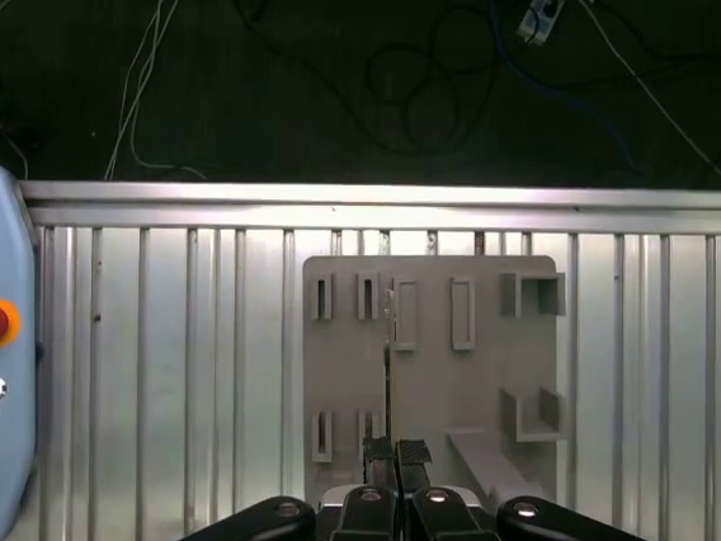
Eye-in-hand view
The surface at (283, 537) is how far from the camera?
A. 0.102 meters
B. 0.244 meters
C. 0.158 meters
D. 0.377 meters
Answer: A
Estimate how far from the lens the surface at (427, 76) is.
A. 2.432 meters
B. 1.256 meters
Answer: B
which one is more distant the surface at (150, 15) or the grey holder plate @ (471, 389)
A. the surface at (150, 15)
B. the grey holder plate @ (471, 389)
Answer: A
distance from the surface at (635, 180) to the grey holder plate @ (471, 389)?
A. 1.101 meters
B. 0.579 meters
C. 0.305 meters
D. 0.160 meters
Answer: A
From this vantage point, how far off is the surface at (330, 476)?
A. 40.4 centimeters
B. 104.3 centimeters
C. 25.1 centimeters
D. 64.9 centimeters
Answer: A
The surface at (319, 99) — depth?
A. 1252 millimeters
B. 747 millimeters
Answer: A
